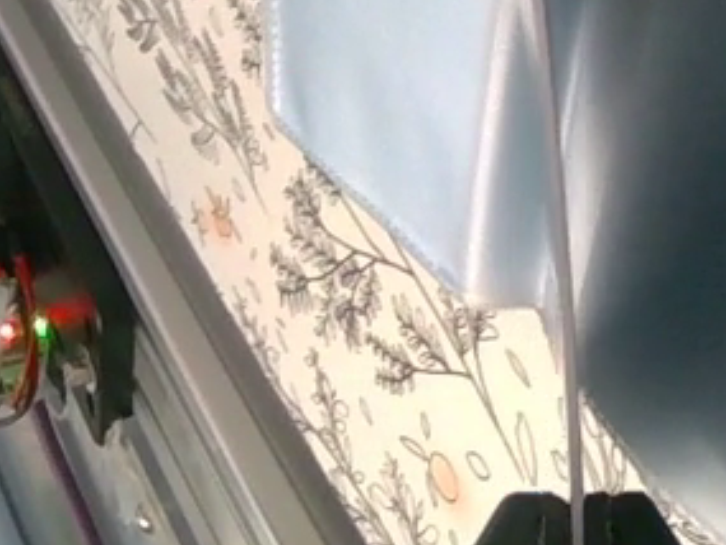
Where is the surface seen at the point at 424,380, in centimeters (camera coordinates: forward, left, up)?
(19.2, -1.1, -1.8)

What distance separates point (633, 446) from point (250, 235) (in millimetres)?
148

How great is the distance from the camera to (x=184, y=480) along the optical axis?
0.34 meters

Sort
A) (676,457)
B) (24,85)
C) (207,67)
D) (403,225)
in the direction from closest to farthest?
(676,457) < (403,225) < (207,67) < (24,85)

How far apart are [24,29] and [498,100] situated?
297 mm

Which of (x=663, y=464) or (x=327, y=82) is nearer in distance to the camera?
(x=663, y=464)

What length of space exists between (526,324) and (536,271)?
1.52 inches

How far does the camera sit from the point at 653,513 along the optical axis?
0.280 ft

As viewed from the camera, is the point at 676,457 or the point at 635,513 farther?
the point at 676,457

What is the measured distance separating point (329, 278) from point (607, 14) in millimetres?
126

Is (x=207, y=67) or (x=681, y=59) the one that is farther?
(x=207, y=67)

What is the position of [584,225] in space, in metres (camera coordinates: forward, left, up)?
(0.109, -0.023, 0.005)

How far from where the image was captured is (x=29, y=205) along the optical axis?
0.38 meters

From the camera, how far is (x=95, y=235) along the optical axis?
1.158 ft

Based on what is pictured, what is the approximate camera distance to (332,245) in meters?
0.21

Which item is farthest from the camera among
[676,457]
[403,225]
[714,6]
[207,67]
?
[207,67]

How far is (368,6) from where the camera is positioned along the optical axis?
5.32 inches

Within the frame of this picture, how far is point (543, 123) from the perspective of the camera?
0.358 feet

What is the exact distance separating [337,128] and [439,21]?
1.30 inches

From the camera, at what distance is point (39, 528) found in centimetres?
58.6

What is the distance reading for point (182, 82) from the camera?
0.26 meters

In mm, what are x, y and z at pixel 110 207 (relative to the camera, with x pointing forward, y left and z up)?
(331, 70, 19)

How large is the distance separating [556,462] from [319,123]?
0.06 meters
